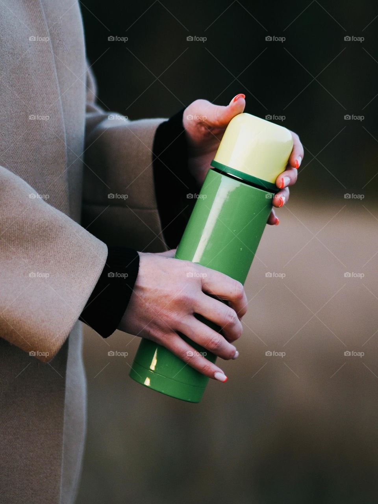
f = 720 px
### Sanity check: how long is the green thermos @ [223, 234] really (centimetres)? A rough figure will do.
25 cm

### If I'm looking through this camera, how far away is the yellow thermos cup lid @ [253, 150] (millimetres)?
613 mm

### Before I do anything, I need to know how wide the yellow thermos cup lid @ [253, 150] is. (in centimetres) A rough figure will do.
6 cm

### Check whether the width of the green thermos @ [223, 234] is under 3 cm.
Nope

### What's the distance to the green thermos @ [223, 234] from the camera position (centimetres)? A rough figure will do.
62 cm

